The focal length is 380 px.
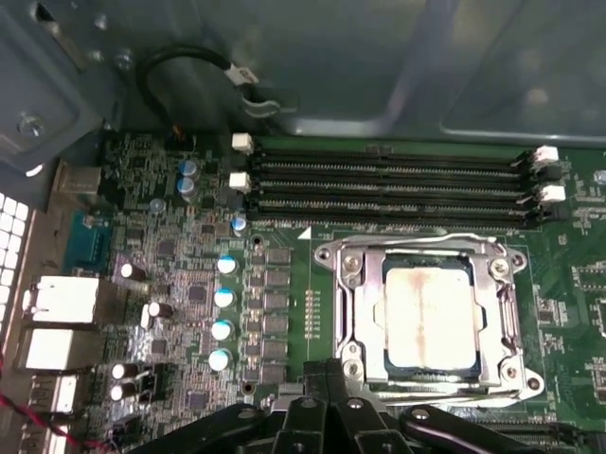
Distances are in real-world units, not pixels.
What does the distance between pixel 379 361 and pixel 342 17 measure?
13.5 cm

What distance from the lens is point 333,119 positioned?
0.622 ft

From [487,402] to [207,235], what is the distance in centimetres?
14.6

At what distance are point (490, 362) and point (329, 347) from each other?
7.0 cm

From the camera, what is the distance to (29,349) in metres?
0.137

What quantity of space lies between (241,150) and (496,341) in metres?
0.144

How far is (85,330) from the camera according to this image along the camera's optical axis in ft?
0.488

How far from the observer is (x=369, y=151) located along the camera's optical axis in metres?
0.193

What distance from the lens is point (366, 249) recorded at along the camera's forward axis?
178mm

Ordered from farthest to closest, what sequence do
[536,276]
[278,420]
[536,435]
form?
[536,276]
[536,435]
[278,420]

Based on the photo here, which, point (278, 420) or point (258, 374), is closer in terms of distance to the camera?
point (278, 420)

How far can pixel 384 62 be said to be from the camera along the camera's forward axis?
0.149m

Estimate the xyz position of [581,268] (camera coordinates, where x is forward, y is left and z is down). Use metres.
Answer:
(0.182, -0.138, 0.018)

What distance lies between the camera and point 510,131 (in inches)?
7.51

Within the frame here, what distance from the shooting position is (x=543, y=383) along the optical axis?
6.57 inches

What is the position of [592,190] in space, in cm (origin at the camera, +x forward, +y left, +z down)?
(19.4, -15.2, -2.1)

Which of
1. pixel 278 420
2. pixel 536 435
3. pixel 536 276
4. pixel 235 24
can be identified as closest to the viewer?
pixel 278 420

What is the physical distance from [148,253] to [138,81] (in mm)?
77

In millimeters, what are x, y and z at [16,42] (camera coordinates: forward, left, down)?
(102, 78, -52)

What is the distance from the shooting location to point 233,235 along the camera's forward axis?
0.181 m

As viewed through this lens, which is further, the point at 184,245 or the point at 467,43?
the point at 184,245

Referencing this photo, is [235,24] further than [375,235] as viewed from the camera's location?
No

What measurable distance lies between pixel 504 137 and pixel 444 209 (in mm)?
51
